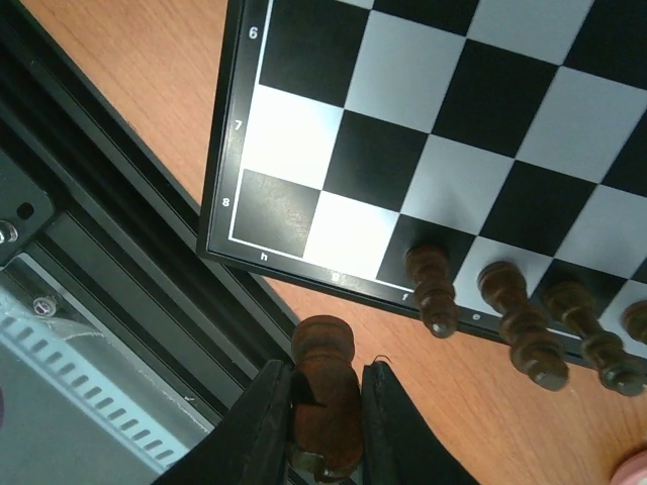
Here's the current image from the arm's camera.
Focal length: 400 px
(1) Which one is farther, camera-wise: the board @ (304, 96) or the point at (41, 353)? Return JSON.
Solution: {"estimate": "point at (41, 353)"}
(2) Which has the larger distance to the camera, the point at (49, 29) or the black metal rail @ (92, 237)? Return JSON.
Solution: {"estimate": "black metal rail @ (92, 237)"}
(3) Estimate the distance from the camera to the point at (222, 387). Measure in inches. Return JSON.
Solution: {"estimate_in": 9.3}
(4) Find the depth of the point at (228, 392). Measure in inches. Return JSON.
Solution: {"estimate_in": 9.3}
